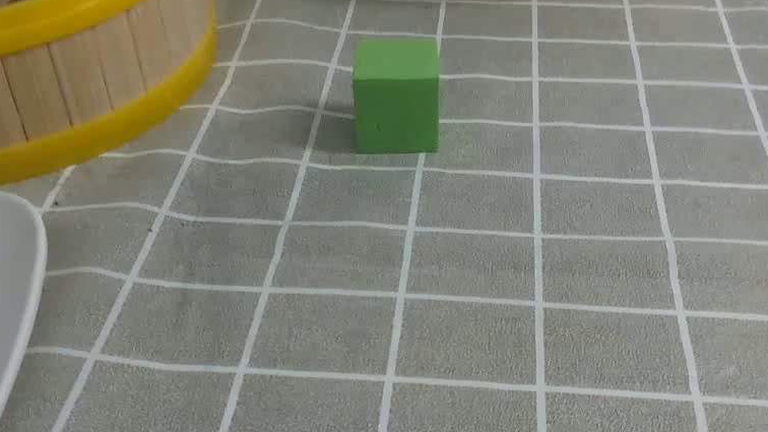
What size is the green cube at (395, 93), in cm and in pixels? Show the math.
Physical size ~ 4.6 cm
Endpoints: (395, 38), (395, 153)
Size in the image = 153 - 38 = 115 px
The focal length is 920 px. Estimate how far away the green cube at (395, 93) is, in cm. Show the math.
Distance = focal length * physical size / size in the image = 920 * 4.6 / 115 = 36.8 cm
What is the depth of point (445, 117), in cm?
39.0
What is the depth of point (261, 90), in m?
0.40
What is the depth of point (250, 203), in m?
0.35
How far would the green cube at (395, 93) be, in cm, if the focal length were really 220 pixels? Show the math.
Distance = focal length * physical size / size in the image = 220 * 4.6 / 115 = 8.8 cm
